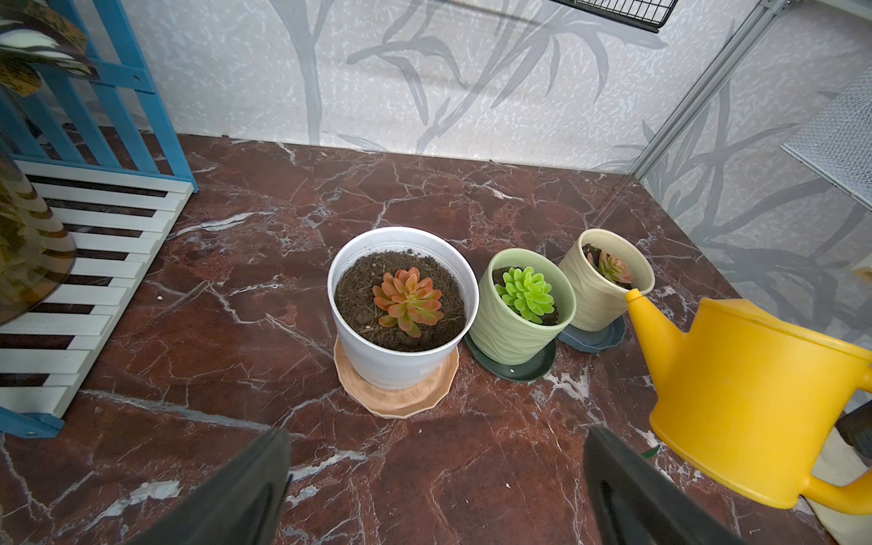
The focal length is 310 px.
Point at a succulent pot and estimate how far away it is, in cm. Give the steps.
Position in the image: (507, 337)
Edges: (478, 347), (554, 264)
Span in pixels = √((554 − 478)² + (347 − 264)²) = 113 px
True span ≈ 12.8 cm
Distance from the camera = focal length × true span ÷ span in pixels = 310 × 12.8 ÷ 113 = 35.1 cm
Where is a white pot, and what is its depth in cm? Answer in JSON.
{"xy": [392, 369], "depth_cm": 24.3}
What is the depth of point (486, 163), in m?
0.643
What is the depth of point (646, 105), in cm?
69.5
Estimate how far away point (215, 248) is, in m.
0.375
